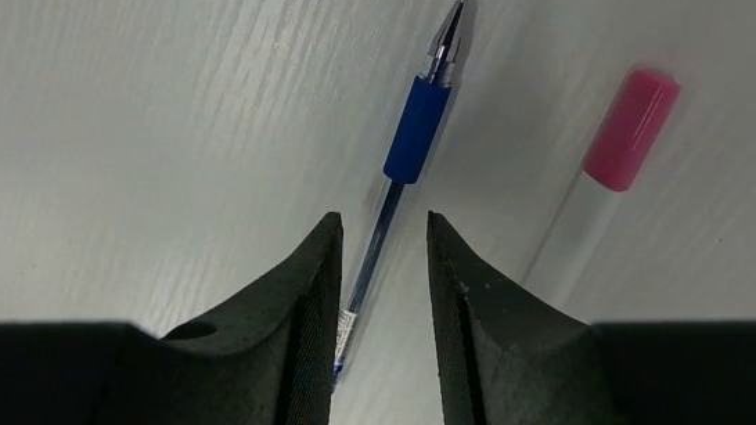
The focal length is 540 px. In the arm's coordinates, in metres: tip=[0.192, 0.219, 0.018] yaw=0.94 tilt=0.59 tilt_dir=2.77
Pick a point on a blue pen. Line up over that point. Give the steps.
Blue pen: at (417, 126)
Where the gripper would land: (390, 206)
Offset right in the image ≈ 0.009 m
Offset up in the image ≈ 0.027 m
Image right, in the arm's axes = (cos(yaw), sin(yaw)) = (cos(0.94), sin(0.94)) = (0.590, 0.808)
Image up, in the arm's axes = (-sin(yaw), cos(yaw)) = (-0.808, 0.590)
Move = offset right · image right + offset up · image up = 0.009 · (0.590, 0.808) + 0.027 · (-0.808, 0.590) = (-0.017, 0.023) m
Goal = tip + move = (0.192, 0.219) + (-0.017, 0.023) = (0.175, 0.242) m
Distance to move = √((-0.017)² + 0.023²) = 0.029 m
Lined up before the move (within 0.02 m)? 0.029 ≥ 0.02, so no
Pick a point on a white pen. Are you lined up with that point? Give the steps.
White pen: at (627, 133)
Where the gripper would land: (390, 206)
Offset right in the image ≈ 0.063 m
Offset up in the image ≈ 0.027 m
Image right, in the arm's axes = (cos(yaw), sin(yaw)) = (cos(0.94), sin(0.94)) = (0.590, 0.808)
Image up, in the arm's axes = (-sin(yaw), cos(yaw)) = (-0.808, 0.590)
Move = offset right · image right + offset up · image up = 0.063 · (0.590, 0.808) + 0.027 · (-0.808, 0.590) = (0.015, 0.067) m
Goal = tip + move = (0.192, 0.219) + (0.015, 0.067) = (0.207, 0.286) m
Distance to move = √(0.015² + 0.067²) = 0.069 m
Lined up (within 0.02 m)? 0.069 ≥ 0.02, so no
